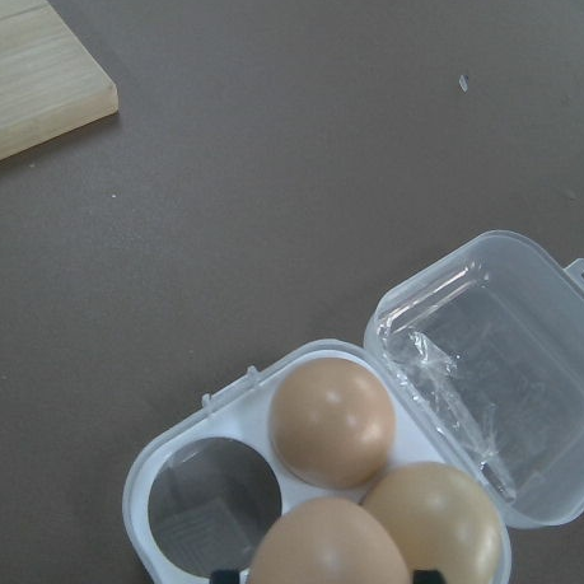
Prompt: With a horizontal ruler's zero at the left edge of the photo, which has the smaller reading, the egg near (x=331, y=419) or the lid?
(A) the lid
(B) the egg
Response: (B) the egg

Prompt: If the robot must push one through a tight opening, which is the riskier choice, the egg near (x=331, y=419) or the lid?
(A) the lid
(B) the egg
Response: (A) the lid

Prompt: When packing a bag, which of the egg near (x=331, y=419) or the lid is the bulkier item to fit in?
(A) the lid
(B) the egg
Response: (A) the lid

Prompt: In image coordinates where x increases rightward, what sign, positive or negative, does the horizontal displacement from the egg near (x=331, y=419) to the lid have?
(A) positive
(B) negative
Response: (A) positive

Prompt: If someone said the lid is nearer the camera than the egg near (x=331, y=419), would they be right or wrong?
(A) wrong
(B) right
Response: (A) wrong

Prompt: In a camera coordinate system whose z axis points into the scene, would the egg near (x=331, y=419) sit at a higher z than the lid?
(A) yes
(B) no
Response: (B) no

